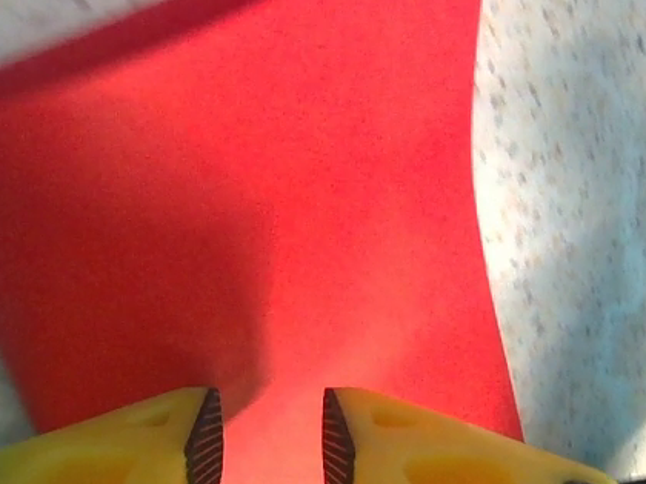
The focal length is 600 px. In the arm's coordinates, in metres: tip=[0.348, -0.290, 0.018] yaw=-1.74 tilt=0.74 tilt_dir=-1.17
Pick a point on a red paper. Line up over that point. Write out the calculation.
Red paper: at (228, 203)
Where the gripper would land: (248, 403)
Error right in the image ≈ -0.006 m
Error up in the image ≈ 0.034 m
Image right, in the arm's axes = (cos(yaw), sin(yaw)) = (cos(-1.74), sin(-1.74)) = (-0.168, -0.986)
Image up, in the arm's axes = (-sin(yaw), cos(yaw)) = (0.986, -0.168)
Move = error right × image right + error up × image up = -0.006 × (-0.168, -0.986) + 0.034 × (0.986, -0.168) = (0.035, 0.000) m
Target = tip + move = (0.348, -0.290) + (0.035, 0.000) = (0.383, -0.290) m
Length of the move = √(0.035² + 0.000²) = 0.035 m
Lined up already (within 0.02 m)? 0.035 ≥ 0.02, so no
